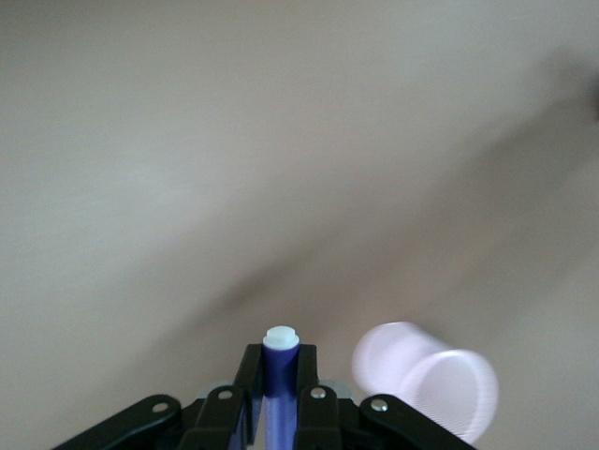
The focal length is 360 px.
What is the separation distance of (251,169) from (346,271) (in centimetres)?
14.4

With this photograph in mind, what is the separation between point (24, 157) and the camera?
293 mm

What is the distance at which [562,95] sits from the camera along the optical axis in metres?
0.45

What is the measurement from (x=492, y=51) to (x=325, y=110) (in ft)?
0.73

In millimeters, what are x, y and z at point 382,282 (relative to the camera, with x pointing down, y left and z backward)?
(59, -87, -397)

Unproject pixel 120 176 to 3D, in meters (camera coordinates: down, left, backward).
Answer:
(-0.046, 0.159, -0.314)

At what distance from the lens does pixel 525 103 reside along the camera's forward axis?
0.44 metres

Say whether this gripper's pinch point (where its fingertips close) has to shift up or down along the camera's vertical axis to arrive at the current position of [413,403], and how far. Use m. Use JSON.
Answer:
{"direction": "down", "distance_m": 0.098}

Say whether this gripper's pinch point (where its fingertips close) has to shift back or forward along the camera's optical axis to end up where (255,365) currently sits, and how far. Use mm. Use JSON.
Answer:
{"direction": "back", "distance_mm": 21}

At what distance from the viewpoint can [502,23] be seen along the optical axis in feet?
1.37

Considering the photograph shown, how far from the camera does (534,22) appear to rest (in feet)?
1.42

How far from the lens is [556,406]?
19.32 inches

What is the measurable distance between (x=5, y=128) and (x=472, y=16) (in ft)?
1.55

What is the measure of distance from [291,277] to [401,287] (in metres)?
0.13

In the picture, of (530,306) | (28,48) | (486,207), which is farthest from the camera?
(530,306)

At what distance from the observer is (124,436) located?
0.10m

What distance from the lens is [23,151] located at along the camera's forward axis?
0.960 ft

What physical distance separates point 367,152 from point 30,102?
0.30 metres

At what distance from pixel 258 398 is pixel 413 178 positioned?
31.7cm

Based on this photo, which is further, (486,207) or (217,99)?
(486,207)

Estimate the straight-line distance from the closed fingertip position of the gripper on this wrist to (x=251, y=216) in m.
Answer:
0.20

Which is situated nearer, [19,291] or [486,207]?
[19,291]

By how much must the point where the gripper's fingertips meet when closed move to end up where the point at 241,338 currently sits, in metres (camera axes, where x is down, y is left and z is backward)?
(0.045, 0.049, -0.192)

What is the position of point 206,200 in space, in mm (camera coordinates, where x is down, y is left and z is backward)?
(-27, 89, -337)

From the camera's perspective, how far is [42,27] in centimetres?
29.1

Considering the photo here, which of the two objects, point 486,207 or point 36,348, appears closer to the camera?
point 36,348

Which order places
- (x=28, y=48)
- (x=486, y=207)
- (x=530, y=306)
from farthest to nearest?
(x=530, y=306)
(x=486, y=207)
(x=28, y=48)
